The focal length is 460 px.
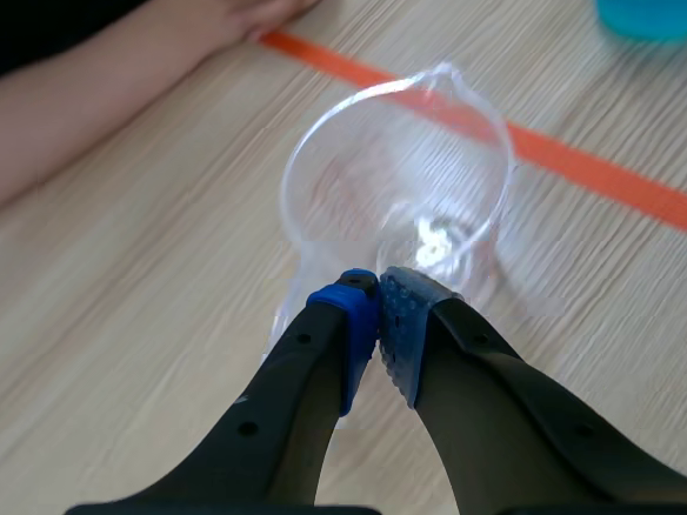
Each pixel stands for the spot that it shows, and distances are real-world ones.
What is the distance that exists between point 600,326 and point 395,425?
4.16 inches

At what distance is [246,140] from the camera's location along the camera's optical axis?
0.352 meters

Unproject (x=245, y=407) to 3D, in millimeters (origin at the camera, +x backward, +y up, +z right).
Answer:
(-72, -24, -15)

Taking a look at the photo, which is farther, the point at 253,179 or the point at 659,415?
the point at 253,179

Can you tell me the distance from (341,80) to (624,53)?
182 mm

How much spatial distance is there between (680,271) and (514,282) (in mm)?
72

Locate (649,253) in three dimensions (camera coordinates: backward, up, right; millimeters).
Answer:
(-218, 2, 145)

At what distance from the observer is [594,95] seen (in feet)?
0.877

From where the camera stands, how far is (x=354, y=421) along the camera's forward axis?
22.8 cm

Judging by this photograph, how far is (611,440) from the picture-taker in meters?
0.063

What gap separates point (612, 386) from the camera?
198mm

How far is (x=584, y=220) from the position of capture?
0.774 feet

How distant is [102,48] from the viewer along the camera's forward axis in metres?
0.385

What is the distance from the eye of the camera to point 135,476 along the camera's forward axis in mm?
255

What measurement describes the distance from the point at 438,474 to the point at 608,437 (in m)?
0.159

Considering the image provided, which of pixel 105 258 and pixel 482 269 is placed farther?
pixel 105 258

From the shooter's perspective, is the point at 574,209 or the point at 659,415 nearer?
the point at 659,415

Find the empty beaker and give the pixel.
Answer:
(401, 195)
